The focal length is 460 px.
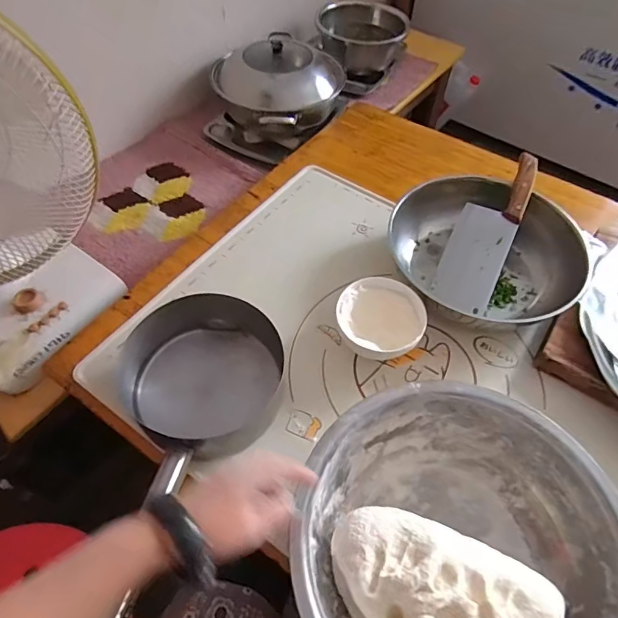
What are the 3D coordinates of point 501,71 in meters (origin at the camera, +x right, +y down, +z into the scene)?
(0.712, -0.876, 1.684)

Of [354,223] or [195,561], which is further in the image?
[354,223]

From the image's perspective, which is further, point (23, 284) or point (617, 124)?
point (617, 124)

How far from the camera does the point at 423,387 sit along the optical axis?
1.809 ft

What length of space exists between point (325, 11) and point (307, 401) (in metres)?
1.118

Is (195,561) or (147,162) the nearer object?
(195,561)

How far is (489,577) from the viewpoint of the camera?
0.450m

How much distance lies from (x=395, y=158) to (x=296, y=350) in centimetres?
51.4

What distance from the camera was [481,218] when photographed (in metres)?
0.763

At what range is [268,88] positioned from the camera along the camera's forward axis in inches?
41.32

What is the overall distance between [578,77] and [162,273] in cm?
157.6

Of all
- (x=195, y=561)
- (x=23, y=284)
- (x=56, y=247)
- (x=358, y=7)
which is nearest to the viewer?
(x=195, y=561)

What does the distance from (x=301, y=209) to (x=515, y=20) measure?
1.290 metres

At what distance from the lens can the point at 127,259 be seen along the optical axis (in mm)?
871

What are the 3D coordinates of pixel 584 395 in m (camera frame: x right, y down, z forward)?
(0.387, 0.122, 0.642)

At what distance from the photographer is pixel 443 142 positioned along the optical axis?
1006 millimetres

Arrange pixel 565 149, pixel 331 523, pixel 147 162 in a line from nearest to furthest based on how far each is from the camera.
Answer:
pixel 331 523 → pixel 147 162 → pixel 565 149

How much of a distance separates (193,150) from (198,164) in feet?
0.161

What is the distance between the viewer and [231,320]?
0.702m

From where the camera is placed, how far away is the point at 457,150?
3.242 ft

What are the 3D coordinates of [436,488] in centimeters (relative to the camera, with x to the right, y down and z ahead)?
(16.1, 22.8, 57.9)

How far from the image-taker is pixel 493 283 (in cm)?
74.4

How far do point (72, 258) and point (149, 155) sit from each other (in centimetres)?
38.9
